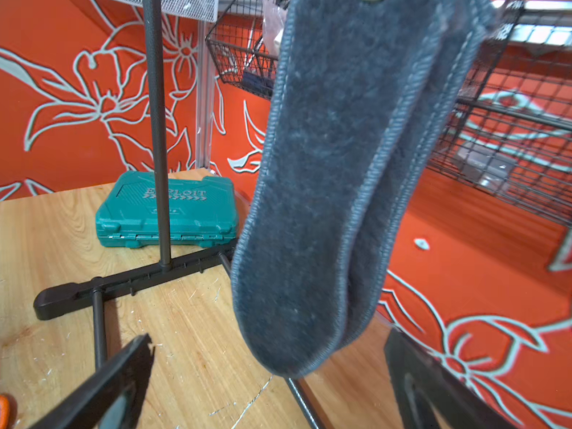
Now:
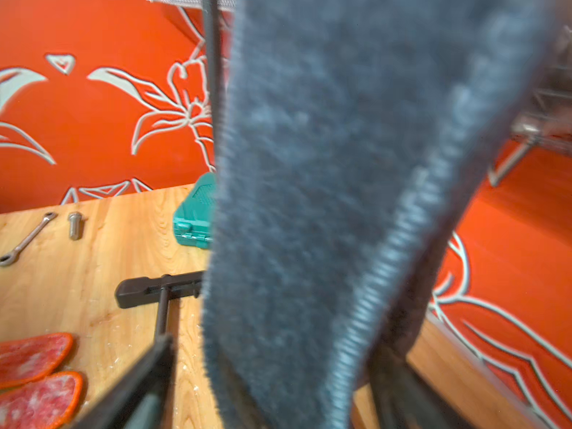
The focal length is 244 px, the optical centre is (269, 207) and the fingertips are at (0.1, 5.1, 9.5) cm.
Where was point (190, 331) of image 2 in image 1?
[133, 326]
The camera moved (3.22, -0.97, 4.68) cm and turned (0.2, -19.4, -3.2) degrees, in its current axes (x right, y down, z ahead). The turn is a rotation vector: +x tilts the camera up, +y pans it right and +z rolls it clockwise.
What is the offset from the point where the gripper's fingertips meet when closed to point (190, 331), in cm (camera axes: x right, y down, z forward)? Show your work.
In image 1: (133, 326)
Lens distortion: small
With the camera's turn undone = (133, 326) rotated by (-0.2, 19.4, 3.2) degrees = (222, 308)
Disparity in x = 222 − 190 = 32 px
Pixels from centre = 222 − 269 = -47 px
Depth = (focal length × move right − pixels from centre × move ahead) / disparity = (244 × 3.22 − (-47) × 4.68) / 32 = (785.68 − (-219.96)) / 32 = 1005.64 / 32 = 31.4 cm
Right of the camera ≈ -10.1 cm
Down from the camera ≈ 14.9 cm
Offset = (right, down, depth) − fingertips = (-10.1, 14.9, 31.4) − (0.1, 5.1, 9.5) = (-10.2, 9.8, 21.9) cm
Between the fingers? no
